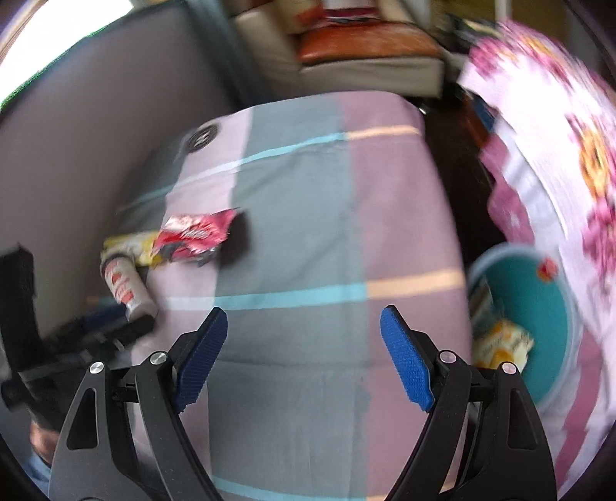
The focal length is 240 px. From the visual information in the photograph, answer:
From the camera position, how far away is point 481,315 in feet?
0.90

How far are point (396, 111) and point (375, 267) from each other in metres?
0.25

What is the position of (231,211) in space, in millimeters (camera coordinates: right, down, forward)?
(-83, -43, 260)

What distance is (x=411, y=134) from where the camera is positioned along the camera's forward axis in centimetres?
26.6

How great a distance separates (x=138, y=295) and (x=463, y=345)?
0.34m

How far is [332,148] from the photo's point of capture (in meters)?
0.28

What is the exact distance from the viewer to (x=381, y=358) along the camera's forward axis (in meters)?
0.17

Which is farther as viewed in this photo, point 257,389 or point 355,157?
point 355,157

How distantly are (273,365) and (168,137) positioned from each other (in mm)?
768

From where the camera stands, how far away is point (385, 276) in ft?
0.65

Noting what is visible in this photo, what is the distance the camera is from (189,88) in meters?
0.68

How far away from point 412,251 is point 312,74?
97.3 centimetres

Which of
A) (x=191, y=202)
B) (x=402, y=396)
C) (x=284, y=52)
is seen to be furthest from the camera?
(x=284, y=52)

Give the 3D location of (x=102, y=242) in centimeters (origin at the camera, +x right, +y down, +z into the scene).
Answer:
(-41.6, -1.2, 35.7)

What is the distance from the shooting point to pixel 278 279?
22.5 cm

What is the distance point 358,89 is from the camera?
85.7cm

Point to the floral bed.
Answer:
(569, 161)

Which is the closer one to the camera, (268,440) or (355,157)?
(268,440)
